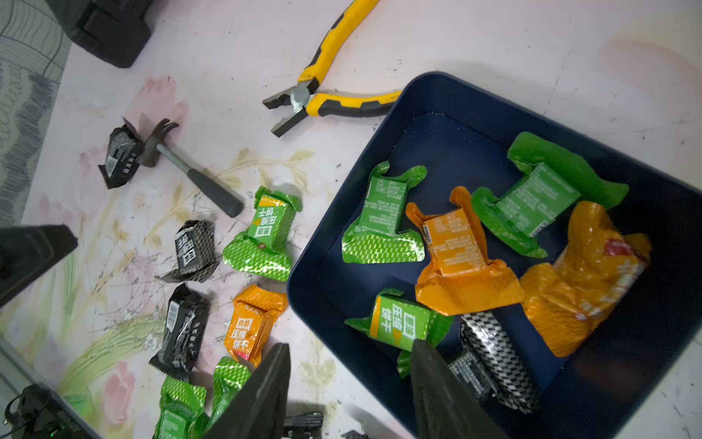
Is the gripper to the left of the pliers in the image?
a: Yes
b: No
b
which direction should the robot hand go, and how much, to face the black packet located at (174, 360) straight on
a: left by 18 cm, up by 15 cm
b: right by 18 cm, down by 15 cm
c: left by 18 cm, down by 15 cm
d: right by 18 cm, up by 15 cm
c
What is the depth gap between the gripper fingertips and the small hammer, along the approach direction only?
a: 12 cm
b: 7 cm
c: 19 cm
c
